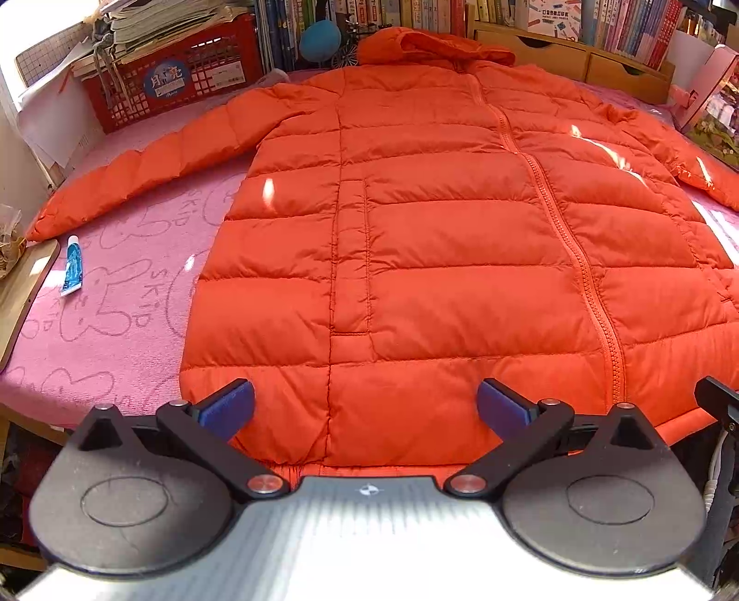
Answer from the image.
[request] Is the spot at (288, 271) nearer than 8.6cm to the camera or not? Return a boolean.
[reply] False
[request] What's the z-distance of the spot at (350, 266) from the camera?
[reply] 19.6cm.
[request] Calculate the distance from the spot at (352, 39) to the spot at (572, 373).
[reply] 59.1cm.
